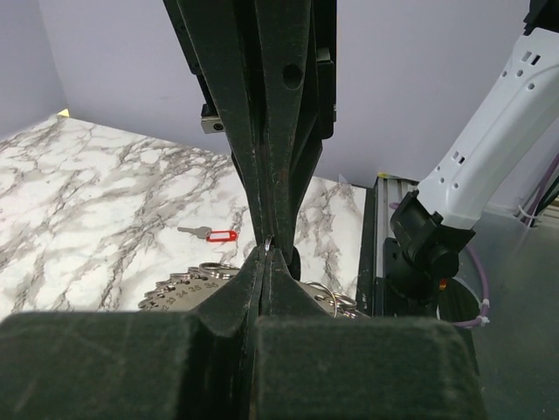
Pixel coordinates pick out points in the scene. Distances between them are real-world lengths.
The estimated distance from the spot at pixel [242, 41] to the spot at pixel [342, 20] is 20.8 inches.
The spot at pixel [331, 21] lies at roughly 6.2 inches from the camera.
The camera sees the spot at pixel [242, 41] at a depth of 5.1 inches.
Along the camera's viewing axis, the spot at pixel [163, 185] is 24.2 inches out.
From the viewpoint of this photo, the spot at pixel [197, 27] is 4.9 inches away.
